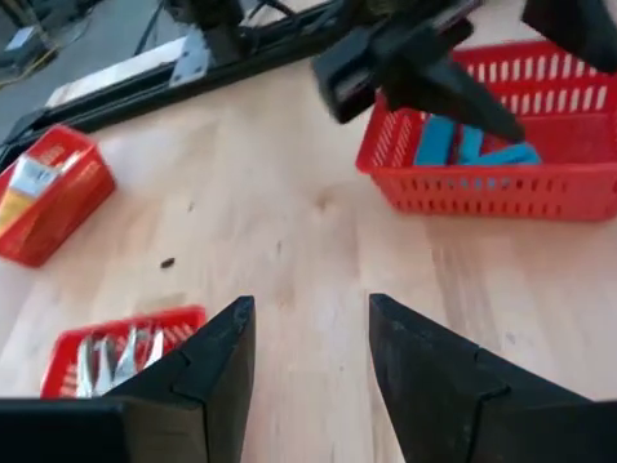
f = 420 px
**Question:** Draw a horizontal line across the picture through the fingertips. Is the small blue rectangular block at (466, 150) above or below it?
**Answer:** above

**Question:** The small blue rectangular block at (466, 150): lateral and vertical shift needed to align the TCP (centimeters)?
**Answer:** 12.3 centimeters to the right, 1.3 centimeters up

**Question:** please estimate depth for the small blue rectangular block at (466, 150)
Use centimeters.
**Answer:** ~28.5 centimeters

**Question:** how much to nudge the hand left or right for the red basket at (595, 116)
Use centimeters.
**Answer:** 20.6 centimeters to the right

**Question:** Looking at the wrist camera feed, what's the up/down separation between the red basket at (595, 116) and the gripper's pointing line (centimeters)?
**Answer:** 3.6 centimeters up

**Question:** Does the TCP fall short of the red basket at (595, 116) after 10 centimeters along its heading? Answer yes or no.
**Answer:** yes

